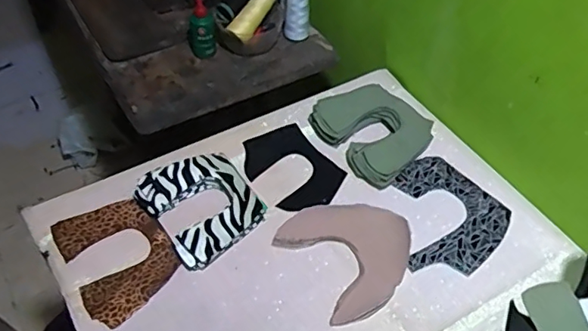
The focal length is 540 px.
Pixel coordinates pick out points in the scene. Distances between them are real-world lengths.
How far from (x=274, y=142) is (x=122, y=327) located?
1.120 ft

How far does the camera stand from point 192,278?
2.214 ft

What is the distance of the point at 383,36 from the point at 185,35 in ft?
1.152

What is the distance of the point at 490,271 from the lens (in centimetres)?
68.9

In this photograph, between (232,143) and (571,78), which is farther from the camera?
(232,143)

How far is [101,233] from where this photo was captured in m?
0.715

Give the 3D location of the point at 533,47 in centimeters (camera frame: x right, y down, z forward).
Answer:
(29.5, -14.5, 67.3)

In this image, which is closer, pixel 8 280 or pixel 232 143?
pixel 232 143

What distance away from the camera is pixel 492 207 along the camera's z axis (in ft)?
2.470

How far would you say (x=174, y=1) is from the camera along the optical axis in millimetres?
1010

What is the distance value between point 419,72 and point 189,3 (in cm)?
43.2

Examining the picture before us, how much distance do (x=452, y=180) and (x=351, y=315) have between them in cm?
26.6

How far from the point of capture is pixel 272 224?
28.63 inches

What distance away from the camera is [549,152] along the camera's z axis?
69.8 centimetres

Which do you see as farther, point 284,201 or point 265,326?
point 284,201

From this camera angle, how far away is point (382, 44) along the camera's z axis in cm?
92.3

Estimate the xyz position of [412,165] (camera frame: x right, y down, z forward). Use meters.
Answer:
(0.173, 0.000, 0.792)

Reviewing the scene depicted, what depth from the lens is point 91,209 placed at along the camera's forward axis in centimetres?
73.0

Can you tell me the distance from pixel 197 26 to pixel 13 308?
0.977 metres

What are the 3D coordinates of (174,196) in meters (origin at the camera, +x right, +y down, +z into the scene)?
(-0.162, 0.043, 0.736)

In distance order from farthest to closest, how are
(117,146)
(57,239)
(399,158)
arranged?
(117,146) → (399,158) → (57,239)

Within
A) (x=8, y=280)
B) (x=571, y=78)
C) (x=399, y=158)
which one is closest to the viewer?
(x=571, y=78)

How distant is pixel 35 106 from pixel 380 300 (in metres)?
1.639
